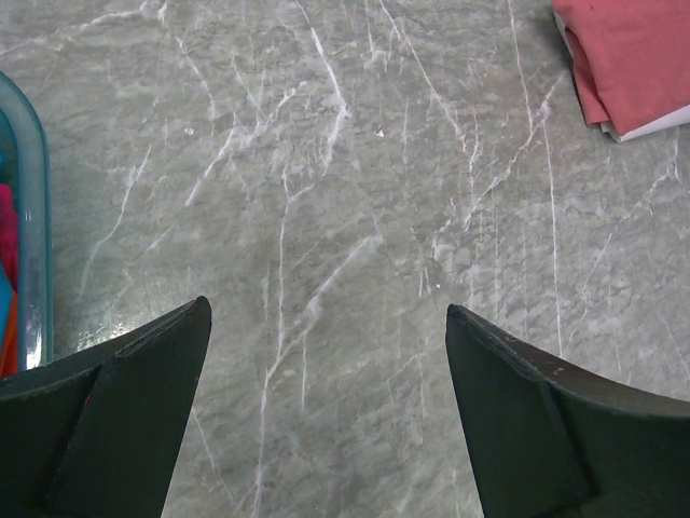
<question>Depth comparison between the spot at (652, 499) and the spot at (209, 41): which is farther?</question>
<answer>spot at (209, 41)</answer>
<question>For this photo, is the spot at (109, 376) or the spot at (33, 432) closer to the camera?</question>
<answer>spot at (33, 432)</answer>
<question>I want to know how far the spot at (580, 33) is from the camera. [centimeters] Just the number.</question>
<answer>49.3</answer>
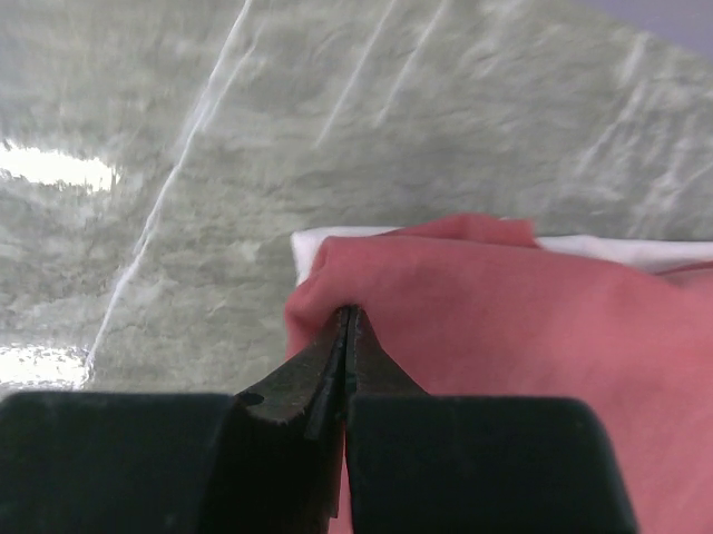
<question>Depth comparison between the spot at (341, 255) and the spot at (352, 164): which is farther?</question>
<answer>spot at (352, 164)</answer>
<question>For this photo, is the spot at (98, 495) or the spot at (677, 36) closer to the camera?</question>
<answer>spot at (98, 495)</answer>
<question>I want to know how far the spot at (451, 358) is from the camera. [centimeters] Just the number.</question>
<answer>16.7</answer>
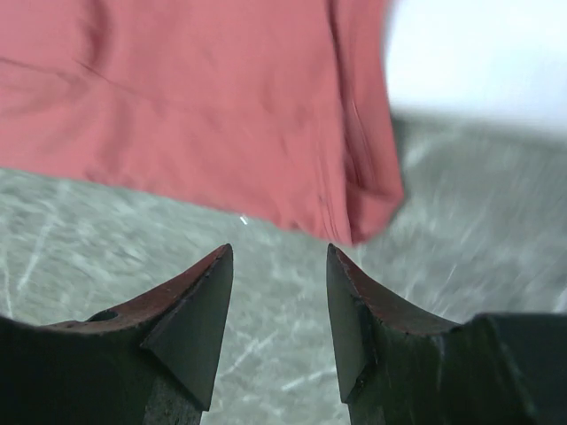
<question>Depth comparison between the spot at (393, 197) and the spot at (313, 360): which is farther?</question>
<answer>spot at (313, 360)</answer>
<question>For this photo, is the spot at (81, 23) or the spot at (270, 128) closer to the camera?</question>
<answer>spot at (270, 128)</answer>
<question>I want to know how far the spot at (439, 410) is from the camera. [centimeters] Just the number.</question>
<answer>4.3</answer>
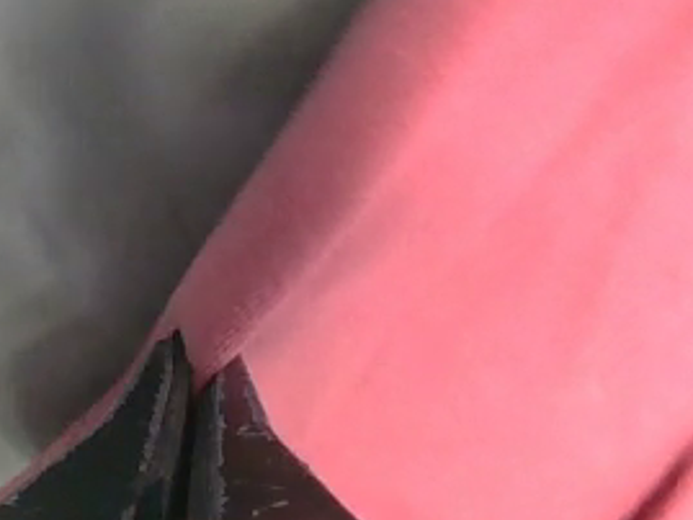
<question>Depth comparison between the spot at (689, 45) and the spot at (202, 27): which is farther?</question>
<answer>spot at (689, 45)</answer>
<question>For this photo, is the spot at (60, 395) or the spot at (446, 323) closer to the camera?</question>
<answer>spot at (60, 395)</answer>
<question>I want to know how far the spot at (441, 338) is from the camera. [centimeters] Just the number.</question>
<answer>21.5</answer>
